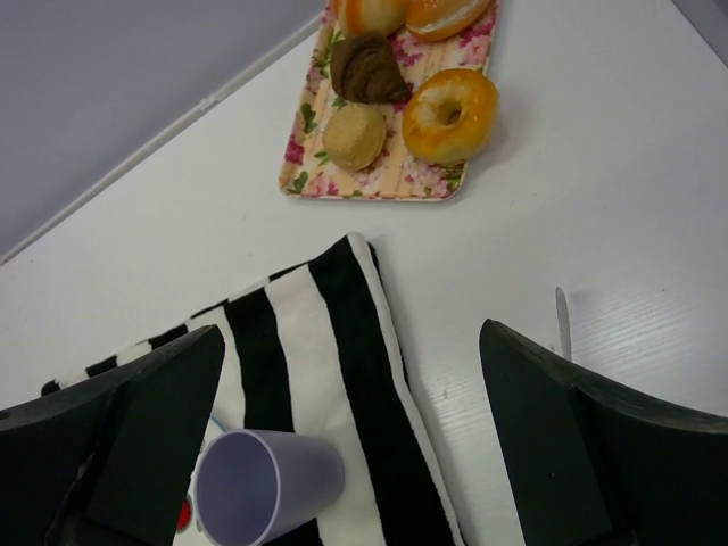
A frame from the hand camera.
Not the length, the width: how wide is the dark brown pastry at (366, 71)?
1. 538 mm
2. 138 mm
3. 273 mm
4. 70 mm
4
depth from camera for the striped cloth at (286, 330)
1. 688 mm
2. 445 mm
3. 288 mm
2
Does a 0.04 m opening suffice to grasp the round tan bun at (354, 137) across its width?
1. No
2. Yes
1
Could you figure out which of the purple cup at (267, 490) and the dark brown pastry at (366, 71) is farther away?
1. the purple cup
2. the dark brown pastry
2
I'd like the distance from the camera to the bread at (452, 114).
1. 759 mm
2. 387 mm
2
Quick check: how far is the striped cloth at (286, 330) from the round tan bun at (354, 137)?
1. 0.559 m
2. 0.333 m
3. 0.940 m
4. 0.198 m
4
